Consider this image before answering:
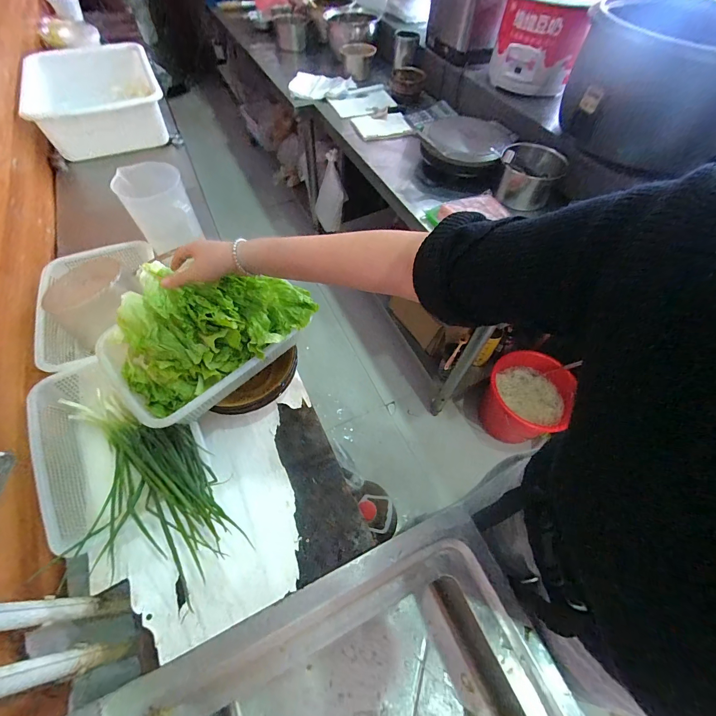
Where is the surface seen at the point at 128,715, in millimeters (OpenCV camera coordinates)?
(-280, 437, 409)

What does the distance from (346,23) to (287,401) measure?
5.191 ft

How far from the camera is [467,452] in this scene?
4.568 ft

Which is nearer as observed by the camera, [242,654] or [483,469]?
[242,654]

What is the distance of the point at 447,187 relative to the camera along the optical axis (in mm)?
1024

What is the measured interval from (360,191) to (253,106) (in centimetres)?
96.5

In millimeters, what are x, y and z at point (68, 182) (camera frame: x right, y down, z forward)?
(-849, -515, 980)

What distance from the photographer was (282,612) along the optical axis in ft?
1.55

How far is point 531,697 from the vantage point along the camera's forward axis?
1.460ft

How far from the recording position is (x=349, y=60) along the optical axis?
130.0cm

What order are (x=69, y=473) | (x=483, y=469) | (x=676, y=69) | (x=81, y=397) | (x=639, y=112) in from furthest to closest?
(x=483, y=469) → (x=639, y=112) → (x=676, y=69) → (x=81, y=397) → (x=69, y=473)

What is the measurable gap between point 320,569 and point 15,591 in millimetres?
369

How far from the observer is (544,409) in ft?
4.04

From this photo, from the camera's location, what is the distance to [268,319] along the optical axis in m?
0.53

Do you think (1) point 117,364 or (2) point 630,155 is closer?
(1) point 117,364

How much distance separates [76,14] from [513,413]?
8.495ft

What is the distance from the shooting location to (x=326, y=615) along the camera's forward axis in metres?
0.47

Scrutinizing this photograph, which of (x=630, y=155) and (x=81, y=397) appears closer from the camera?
(x=81, y=397)

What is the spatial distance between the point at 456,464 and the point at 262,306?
1157mm

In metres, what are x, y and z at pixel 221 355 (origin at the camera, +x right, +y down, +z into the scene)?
(-0.198, -0.004, 0.487)

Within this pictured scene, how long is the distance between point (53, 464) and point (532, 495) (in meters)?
0.70

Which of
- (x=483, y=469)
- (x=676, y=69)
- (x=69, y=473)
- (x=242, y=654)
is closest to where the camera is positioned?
(x=242, y=654)

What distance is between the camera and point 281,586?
1.596 ft
